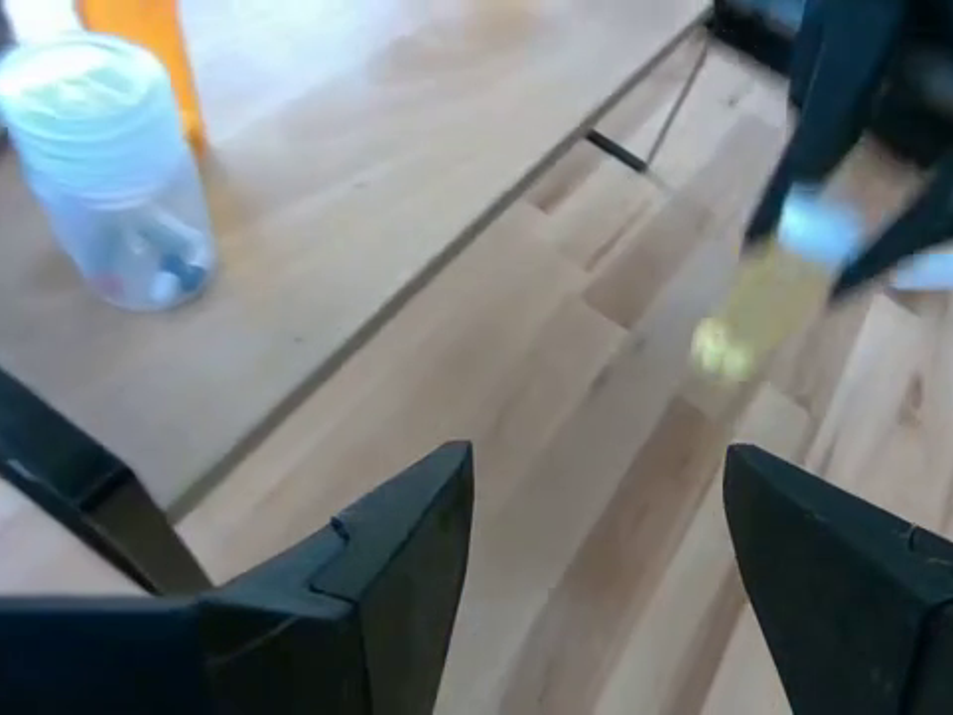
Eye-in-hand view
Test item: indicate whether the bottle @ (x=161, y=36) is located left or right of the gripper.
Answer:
left
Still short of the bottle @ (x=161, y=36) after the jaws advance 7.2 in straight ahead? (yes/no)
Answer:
No
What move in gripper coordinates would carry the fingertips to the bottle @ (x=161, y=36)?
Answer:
4.5 in left, then 3.1 in up, then 3.7 in forward
